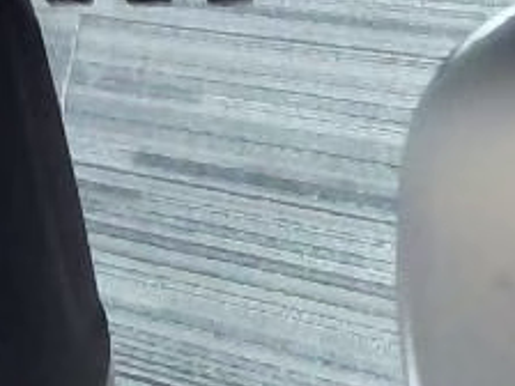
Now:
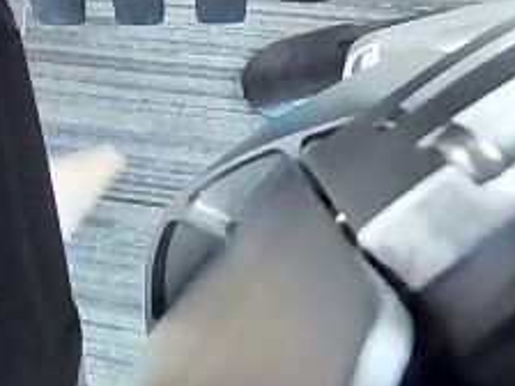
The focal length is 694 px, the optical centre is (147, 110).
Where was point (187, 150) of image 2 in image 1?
[193, 332]
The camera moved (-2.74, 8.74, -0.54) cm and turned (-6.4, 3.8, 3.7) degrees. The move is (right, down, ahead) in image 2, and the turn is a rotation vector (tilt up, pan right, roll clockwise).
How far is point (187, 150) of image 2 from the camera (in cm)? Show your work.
Same point in image 1: (193, 332)
Lens distortion: small
Corrected for the turn = (193, 332) rotated by (6.4, -3.8, -3.7) degrees = (158, 247)
Shift in y = 247 - 150 = 97 px
Pixels from centre = 247 - 110 = 137 px
Depth = (focal length × move down - pixels from centre × move ahead) / shift = (694 × 8.74 - 137 × (-0.54)) / 97 = (6065.56 - (-73.98)) / 97 = 6139.54 / 97 = 63.3 cm
